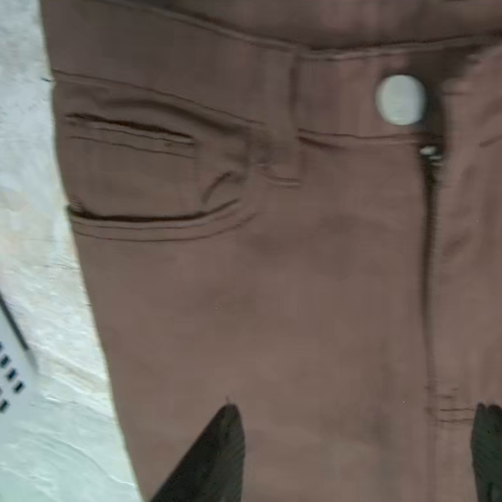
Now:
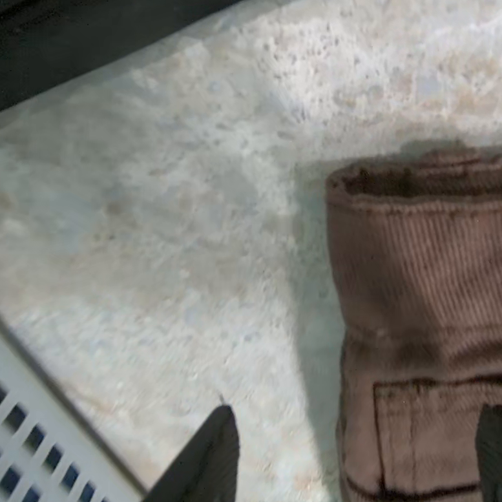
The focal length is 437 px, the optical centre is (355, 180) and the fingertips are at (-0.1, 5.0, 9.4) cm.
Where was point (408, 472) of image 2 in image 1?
[90, 193]
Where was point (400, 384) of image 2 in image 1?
[77, 116]
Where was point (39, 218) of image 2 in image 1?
out of view
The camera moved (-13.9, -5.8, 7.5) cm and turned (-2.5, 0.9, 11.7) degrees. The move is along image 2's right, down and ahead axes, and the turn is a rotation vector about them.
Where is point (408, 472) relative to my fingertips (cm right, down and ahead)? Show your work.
Match in image 1: (90, 193)
Lens distortion: small
Corrected for the turn = (90, 193) rotated by (2.5, -0.9, -11.7) degrees = (88, 229)
Shift in x = 88 − 408 = -320 px
Pixels from centre = 88 − 355 = -267 px
Depth = (focal length × move right − pixels from centre × move ahead) / shift = (437 × (-13.9) − (-267) × 7.5) / (-320) = (-6074.3 − (-2002.5)) / (-320) = -4071.8 / (-320) = 12.7 cm
Right of the camera ≈ 1.5 cm
Down from the camera ≈ 8.0 cm
From the fingertips = (right, down, depth) − fingertips = (1.5, 8.0, 12.7) − (-0.1, 5.0, 9.4) = (1.6, 3.0, 3.3) cm
Between the fingers? no
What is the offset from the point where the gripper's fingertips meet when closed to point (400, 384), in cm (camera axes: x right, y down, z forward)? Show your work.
Match in image 1: (77, 116)
Lens distortion: small
Corrected for the turn = (77, 116) rotated by (2.5, -0.9, -11.7) degrees = (57, 155)
Shift in x = 57 − 400 = -343 px
Pixels from centre = 57 − 355 = -298 px
Depth = (focal length × move right − pixels from centre × move ahead) / shift = (437 × (-13.9) − (-298) × 7.5) / (-343) = (-6074.3 − (-2235)) / (-343) = -3839.3 / (-343) = 11.2 cm
Right of the camera ≈ 1.1 cm
Down from the camera ≈ 4.9 cm
From the fingertips = (right, down, depth) − fingertips = (1.1, 4.9, 11.2) − (-0.1, 5.0, 9.4) = (1.2, -0.1, 1.8) cm
Between the fingers? no
